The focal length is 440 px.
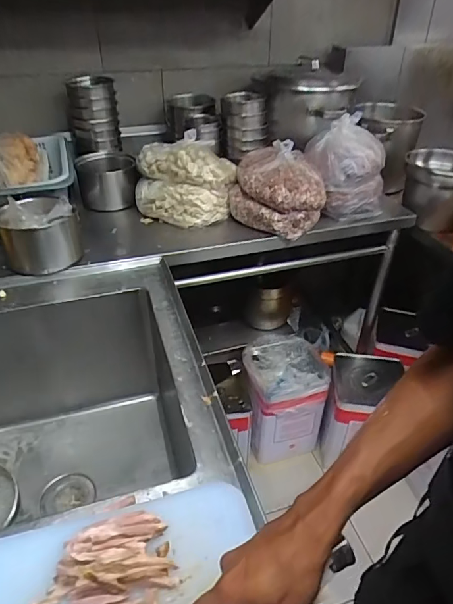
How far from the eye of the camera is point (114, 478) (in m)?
1.03

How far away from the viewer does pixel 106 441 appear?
1075mm

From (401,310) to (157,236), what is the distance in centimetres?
100.5

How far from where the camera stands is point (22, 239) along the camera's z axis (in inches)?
40.28

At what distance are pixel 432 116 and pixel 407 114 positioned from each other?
0.13m

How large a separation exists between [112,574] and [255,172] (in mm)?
1014

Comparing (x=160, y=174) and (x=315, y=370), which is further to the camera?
(x=315, y=370)

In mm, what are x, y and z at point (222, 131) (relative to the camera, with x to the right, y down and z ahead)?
(-14, -545, 1389)

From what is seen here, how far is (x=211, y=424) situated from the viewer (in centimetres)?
69.8

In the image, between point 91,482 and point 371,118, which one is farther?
point 371,118

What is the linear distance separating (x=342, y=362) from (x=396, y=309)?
335 millimetres

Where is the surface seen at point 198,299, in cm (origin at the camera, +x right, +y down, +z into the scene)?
(-11.5, -1.2, 179.8)

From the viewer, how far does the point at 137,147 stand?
156.4cm

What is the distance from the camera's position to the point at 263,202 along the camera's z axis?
1196 mm

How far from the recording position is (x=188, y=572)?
49.8cm

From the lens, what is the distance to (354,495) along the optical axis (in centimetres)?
37.6

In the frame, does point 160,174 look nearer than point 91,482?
No

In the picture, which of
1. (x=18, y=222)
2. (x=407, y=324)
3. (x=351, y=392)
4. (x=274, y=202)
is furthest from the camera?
(x=407, y=324)

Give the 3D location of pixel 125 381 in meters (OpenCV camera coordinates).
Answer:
(-0.279, 0.221, 1.204)

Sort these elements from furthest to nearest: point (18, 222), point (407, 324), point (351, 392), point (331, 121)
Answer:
point (407, 324)
point (351, 392)
point (331, 121)
point (18, 222)

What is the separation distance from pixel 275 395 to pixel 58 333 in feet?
2.32

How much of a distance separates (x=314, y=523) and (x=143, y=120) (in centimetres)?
155.7

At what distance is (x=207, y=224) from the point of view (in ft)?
4.13
